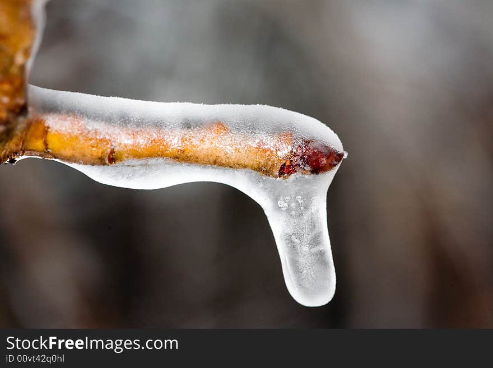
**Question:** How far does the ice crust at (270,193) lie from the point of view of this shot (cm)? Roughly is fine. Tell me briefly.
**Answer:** About 6 centimeters from the camera.

